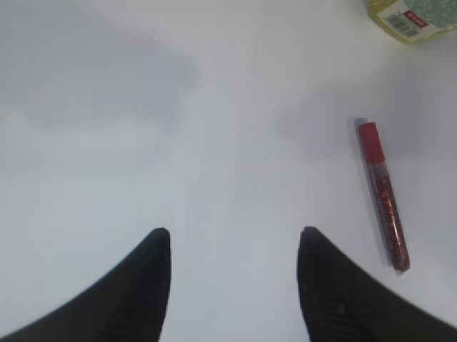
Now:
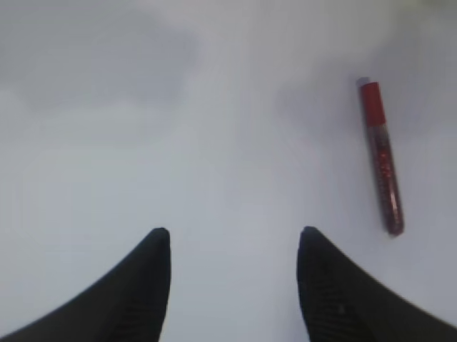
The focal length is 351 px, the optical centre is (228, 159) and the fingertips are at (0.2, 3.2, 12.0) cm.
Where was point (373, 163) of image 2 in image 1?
[374, 199]
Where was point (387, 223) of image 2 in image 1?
[392, 258]
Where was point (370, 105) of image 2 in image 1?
[369, 143]
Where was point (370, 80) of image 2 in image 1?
[368, 120]
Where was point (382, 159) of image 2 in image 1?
[383, 196]
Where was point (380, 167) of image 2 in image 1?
[382, 204]
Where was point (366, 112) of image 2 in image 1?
[365, 150]
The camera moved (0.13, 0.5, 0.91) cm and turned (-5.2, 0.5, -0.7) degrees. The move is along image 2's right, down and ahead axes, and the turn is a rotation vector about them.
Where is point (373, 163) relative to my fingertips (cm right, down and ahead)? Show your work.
Same point in image 1: (374, 199)
Lens distortion: small
Corrected for the turn = (374, 199) rotated by (5.2, -0.5, 0.7) degrees = (369, 169)
Shift in y = 169 - 163 = 6 px, too small to triangulate
Depth: about 28.5 cm
Right of the camera = (x - centre x) * depth / focal length = (373 - 228) * 28.5 / 351 = 11.8 cm
Down from the camera = (y - centre y) * depth / focal length = (163 - 159) * 28.5 / 351 = 0.3 cm
From the fingertips = (right, down, depth) - fingertips = (11.8, 0.3, 28.5) - (0.2, 3.2, 12.0) = (11.6, -2.9, 16.5) cm
Between the fingers? no
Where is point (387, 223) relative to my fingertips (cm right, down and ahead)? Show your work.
Same point in image 1: (392, 258)
Lens distortion: small
Corrected for the turn = (392, 258) rotated by (5.2, -0.5, 0.7) degrees = (384, 226)
Shift in x = 384 - 387 = -3 px, too small to triangulate
Depth: about 29.0 cm
Right of the camera = (x - centre x) * depth / focal length = (387 - 228) * 29.0 / 351 = 13.1 cm
Down from the camera = (y - centre y) * depth / focal length = (223 - 159) * 29.0 / 351 = 5.3 cm
From the fingertips = (right, down, depth) - fingertips = (13.1, 5.3, 29.0) - (0.2, 3.2, 12.0) = (12.9, 2.1, 17.0) cm
Between the fingers? no
